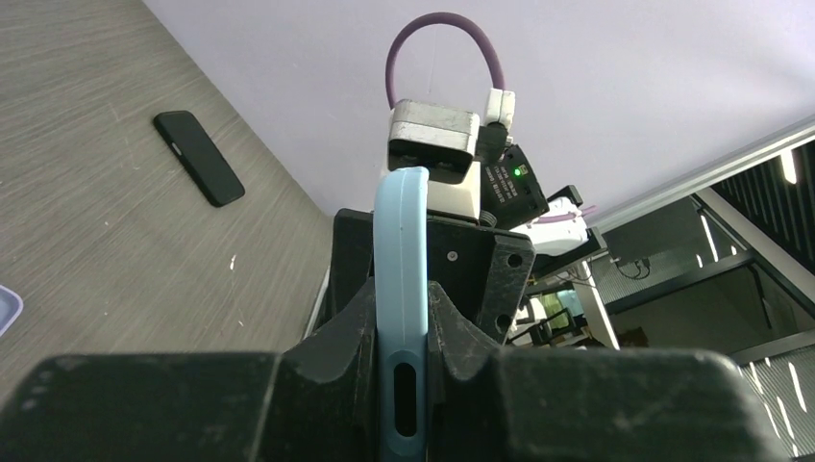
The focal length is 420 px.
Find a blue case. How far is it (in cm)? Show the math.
Pixel: (400, 207)
Edges: (377, 314), (427, 314)
Apparent span = 427 − 377 = 50 px
True span ≈ 1.1 cm
Depth = focal length × true span / apparent span = 420 × 1.1 / 50 = 9.2 cm
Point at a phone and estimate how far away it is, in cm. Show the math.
Pixel: (177, 124)
Edges: (167, 112), (232, 201)
Apparent span = √((232 − 167)² + (201 − 112)²) = 110 px
True span ≈ 15.2 cm
Depth = focal length × true span / apparent span = 420 × 15.2 / 110 = 58.0 cm
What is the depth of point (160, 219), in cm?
51.1
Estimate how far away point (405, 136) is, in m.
0.19
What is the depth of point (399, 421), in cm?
9.0
